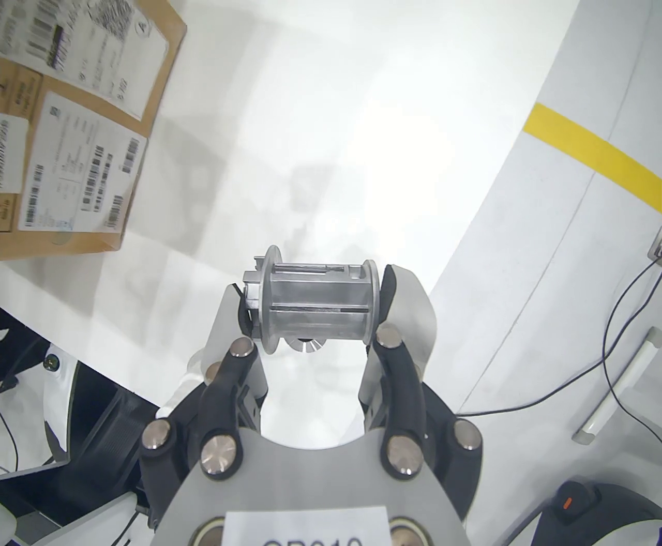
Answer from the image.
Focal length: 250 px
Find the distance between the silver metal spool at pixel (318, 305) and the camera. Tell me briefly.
Somewhere near 4.4 in.

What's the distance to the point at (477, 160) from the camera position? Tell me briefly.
Its depth is about 8.2 in.

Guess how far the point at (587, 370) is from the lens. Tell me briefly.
Close to 30.6 in.

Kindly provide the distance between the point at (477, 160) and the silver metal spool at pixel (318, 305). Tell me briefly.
Looks like 8.0 in.

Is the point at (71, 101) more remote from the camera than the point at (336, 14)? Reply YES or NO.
NO.

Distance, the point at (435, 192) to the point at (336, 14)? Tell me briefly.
Straight line: 7.0 in.

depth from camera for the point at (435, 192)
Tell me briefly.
Depth: 8.6 in.

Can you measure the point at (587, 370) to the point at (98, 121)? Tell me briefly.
About 51.1 in.

